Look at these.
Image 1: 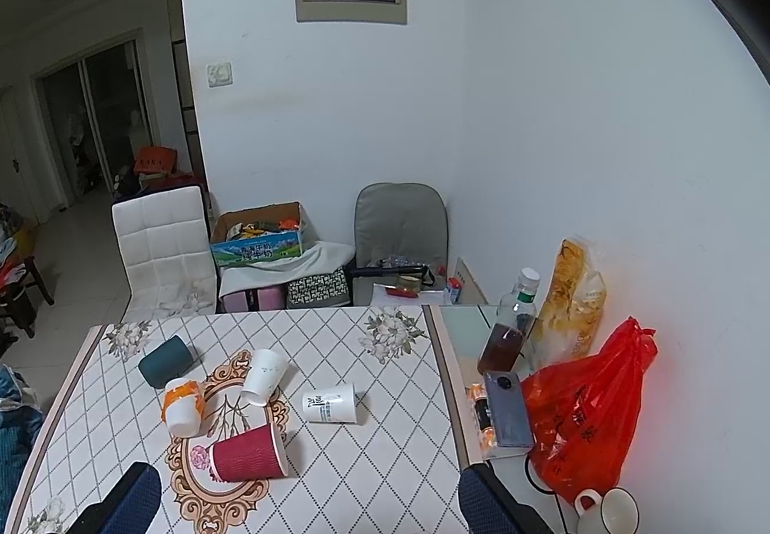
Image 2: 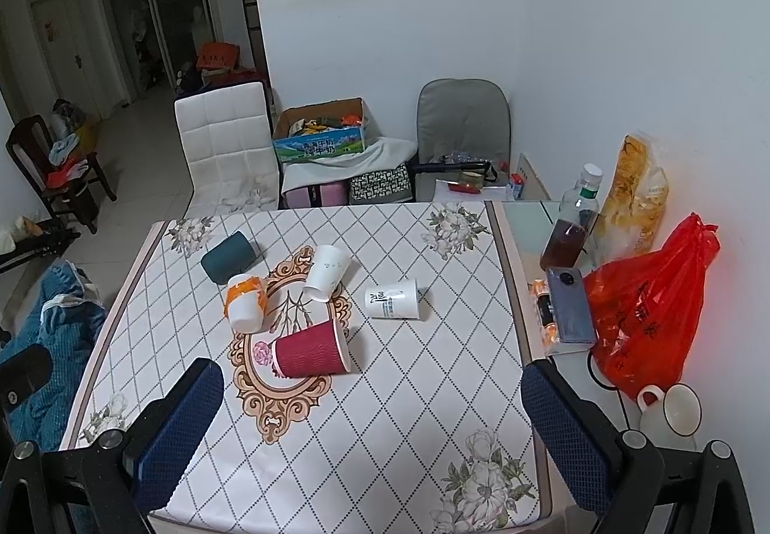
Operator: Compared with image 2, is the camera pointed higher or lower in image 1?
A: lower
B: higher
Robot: B
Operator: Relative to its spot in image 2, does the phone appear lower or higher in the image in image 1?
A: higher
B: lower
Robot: B
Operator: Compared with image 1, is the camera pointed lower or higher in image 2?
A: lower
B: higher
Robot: A
